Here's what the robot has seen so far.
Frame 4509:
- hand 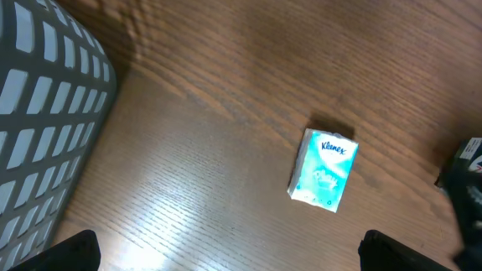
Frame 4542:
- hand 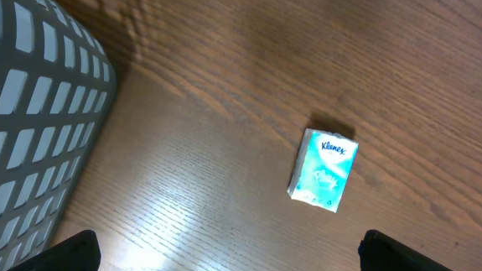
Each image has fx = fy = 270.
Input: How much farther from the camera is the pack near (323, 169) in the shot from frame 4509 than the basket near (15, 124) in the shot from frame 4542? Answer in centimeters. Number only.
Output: 12.2
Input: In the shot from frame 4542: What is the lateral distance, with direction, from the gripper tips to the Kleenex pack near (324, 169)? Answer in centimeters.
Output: right: 9.9
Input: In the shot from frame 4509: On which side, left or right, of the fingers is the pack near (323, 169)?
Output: right
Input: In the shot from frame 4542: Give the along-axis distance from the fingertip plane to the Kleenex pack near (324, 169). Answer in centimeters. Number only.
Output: 16.7
